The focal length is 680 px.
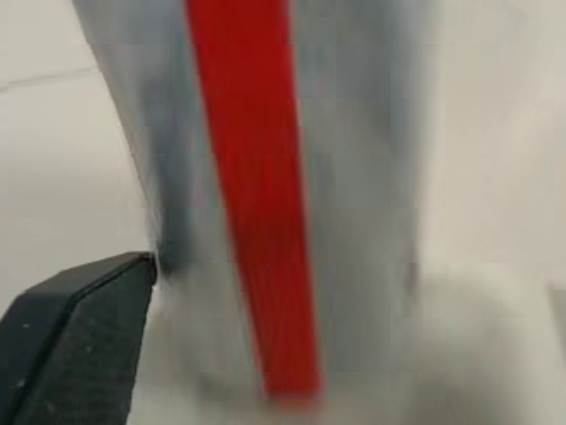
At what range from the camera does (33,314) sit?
0.242 ft

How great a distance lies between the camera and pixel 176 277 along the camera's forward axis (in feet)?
0.32

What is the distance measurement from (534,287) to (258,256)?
0.07 meters

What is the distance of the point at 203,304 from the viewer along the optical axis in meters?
0.10

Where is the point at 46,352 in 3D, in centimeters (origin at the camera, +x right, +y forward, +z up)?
(-2.4, 6.9, -1.4)

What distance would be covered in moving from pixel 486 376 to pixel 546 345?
1.3 cm

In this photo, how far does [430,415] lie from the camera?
4.60 inches

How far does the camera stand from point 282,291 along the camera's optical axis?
0.314 feet

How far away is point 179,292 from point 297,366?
0.02 m

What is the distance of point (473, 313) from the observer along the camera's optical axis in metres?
0.13

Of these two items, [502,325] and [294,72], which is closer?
[294,72]

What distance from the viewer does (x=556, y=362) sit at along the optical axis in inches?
4.73

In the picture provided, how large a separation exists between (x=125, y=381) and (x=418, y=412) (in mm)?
55

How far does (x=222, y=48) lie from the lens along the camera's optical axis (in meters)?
0.07

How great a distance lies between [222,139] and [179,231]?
0.057 feet

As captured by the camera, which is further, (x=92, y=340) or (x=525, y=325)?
(x=525, y=325)

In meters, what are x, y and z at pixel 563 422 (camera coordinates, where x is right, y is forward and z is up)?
(0.049, 0.113, -0.037)

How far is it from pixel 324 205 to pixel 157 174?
22 mm

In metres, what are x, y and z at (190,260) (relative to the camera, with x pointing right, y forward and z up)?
(-0.013, 0.095, -0.007)

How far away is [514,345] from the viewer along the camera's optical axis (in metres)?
0.12

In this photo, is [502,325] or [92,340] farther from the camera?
[502,325]
